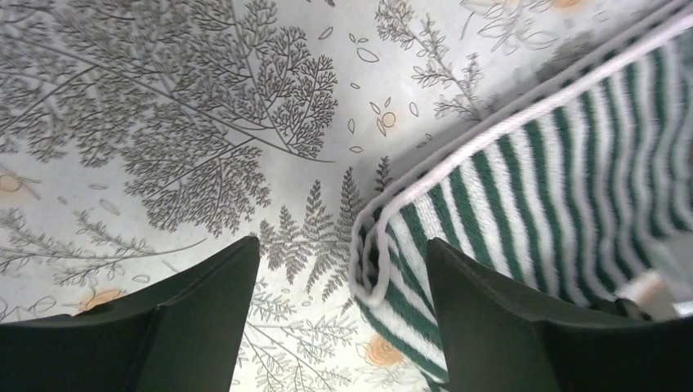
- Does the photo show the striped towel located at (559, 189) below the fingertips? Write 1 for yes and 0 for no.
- 0
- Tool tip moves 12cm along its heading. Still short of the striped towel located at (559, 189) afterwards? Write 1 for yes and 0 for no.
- 0
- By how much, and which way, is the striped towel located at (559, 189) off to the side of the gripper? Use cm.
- right 12.9cm
